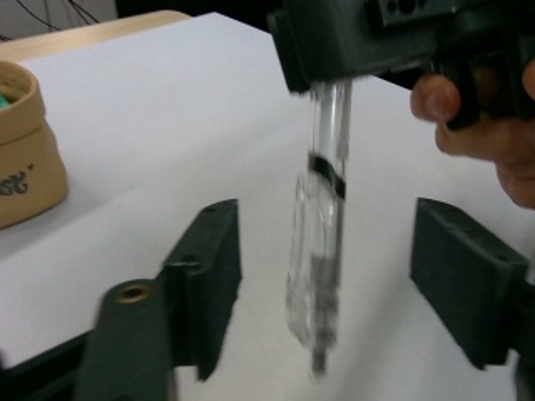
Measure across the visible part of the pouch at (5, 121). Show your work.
Physical size ≈ 9.8 cm
Edge pixels: (5, 60), (5, 226)
Size in pixels = 226 − 60 = 166 px
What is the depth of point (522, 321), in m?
0.07
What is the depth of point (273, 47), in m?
0.49
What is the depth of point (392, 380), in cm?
19.0
